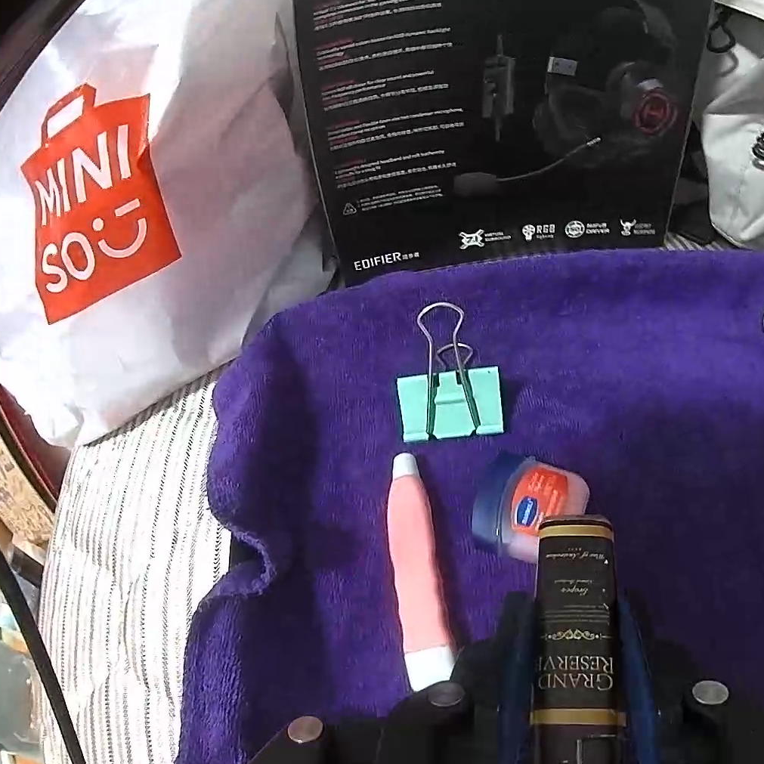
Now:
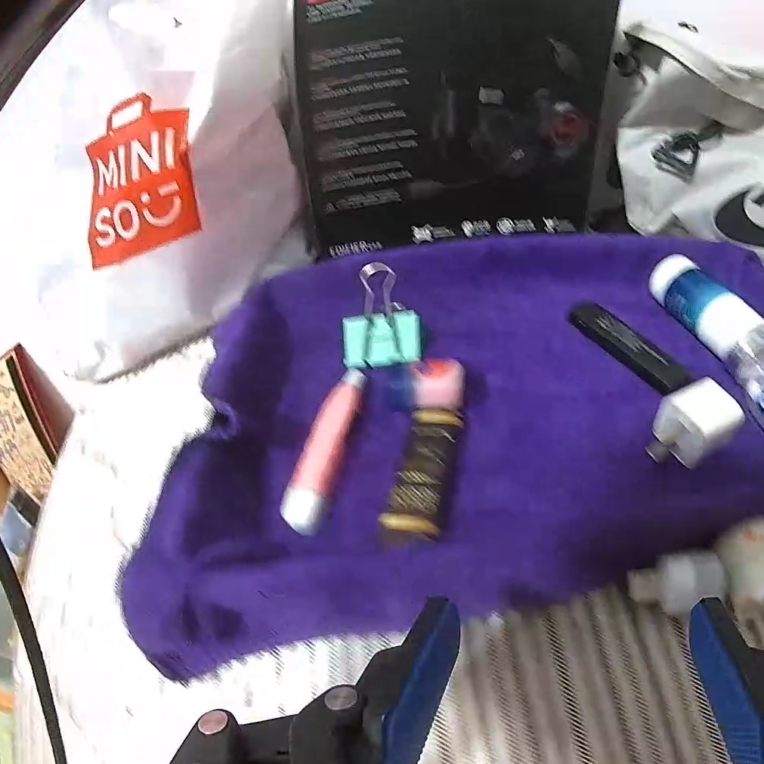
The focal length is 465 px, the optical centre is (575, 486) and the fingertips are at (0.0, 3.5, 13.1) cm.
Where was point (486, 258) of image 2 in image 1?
[568, 282]
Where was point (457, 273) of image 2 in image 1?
[532, 301]
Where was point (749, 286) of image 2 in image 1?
out of view
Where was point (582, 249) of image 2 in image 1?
[682, 270]
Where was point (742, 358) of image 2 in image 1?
out of view
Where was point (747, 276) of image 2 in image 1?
out of view
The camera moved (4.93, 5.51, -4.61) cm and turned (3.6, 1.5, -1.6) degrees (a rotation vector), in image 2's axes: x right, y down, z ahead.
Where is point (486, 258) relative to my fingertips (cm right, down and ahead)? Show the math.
In image 1: (568, 282)
Lens distortion: too large to triangulate
Estimated depth ≈ 26.0 cm
Right of the camera ≈ -5.5 cm
Down from the camera ≈ -14.1 cm
From the fingertips = (right, down, depth) − fingertips = (-5.5, -14.1, 26.0) − (0.0, 3.5, 13.1) = (-5.5, -17.6, 12.9) cm
Would closing now pinch that exact spot? no
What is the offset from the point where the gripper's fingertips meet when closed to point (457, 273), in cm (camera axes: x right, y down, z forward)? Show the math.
In image 1: (532, 301)
Lens distortion: too large to triangulate
Estimated depth ≈ 25.9 cm
Right of the camera ≈ -7.3 cm
Down from the camera ≈ -13.2 cm
From the fingertips = (right, down, depth) − fingertips = (-7.3, -13.2, 25.9) − (0.0, 3.5, 13.1) = (-7.3, -16.7, 12.8) cm
Would closing now pinch that exact spot? no
